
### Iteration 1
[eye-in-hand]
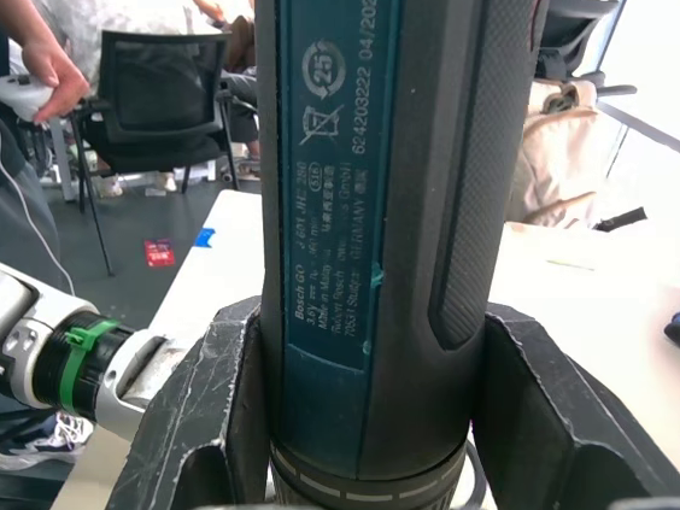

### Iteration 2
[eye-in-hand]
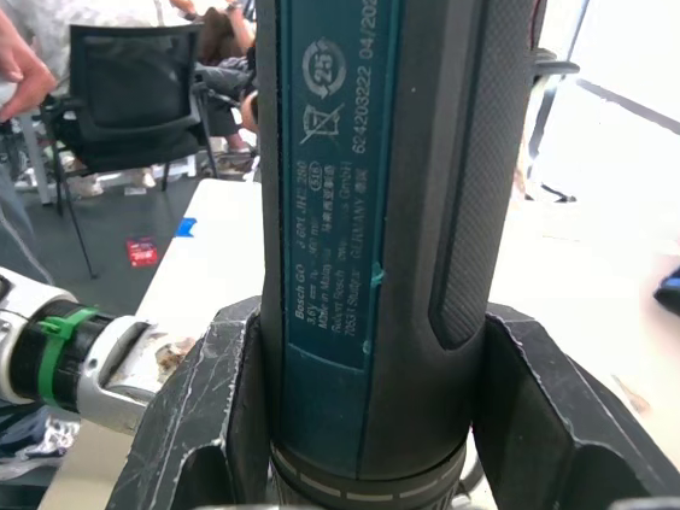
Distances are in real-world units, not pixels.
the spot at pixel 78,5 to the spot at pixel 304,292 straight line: 154 cm
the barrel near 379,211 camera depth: 6 cm
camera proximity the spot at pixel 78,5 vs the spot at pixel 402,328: the spot at pixel 402,328
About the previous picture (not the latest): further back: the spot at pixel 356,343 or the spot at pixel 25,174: the spot at pixel 25,174
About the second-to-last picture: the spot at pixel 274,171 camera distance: 6 cm
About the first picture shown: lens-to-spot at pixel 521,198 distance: 86 cm
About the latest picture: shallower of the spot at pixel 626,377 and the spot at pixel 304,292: the spot at pixel 304,292
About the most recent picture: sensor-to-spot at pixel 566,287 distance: 49 cm
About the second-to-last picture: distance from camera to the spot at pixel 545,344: 7 cm
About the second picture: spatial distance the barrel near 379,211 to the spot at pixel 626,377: 41 cm
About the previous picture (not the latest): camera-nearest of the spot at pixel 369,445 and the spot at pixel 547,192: the spot at pixel 369,445
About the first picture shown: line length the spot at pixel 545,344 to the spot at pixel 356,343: 3 cm
